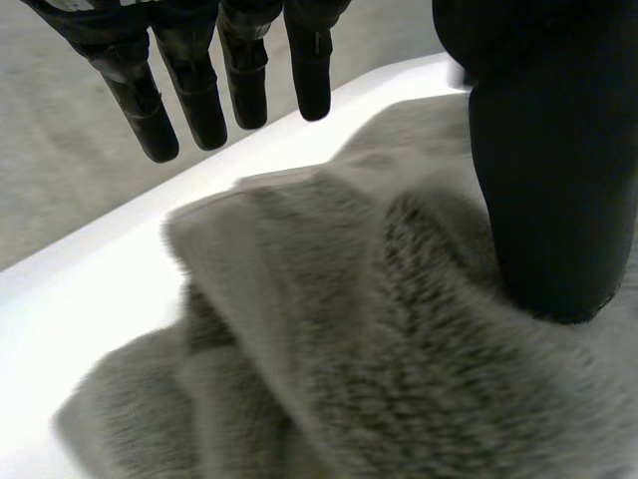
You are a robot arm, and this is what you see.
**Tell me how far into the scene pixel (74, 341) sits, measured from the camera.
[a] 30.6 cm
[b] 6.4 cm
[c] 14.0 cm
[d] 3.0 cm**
[a]

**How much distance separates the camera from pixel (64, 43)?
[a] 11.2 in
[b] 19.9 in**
[b]

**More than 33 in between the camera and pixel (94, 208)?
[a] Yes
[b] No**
[b]

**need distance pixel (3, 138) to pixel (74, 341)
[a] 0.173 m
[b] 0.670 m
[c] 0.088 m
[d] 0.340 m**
[d]

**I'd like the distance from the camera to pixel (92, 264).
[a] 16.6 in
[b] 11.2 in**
[a]

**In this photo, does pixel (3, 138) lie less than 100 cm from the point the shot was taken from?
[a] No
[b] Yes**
[b]

